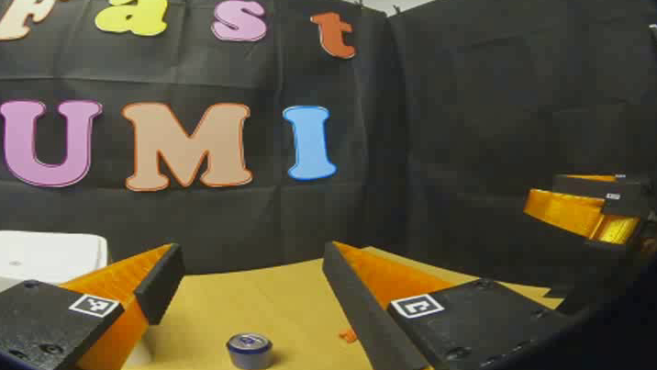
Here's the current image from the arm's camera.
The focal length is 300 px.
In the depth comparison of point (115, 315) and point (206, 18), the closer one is point (115, 315).
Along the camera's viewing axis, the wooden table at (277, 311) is 63 cm out.
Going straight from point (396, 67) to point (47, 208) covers 125 cm.
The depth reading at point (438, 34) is 88 cm.
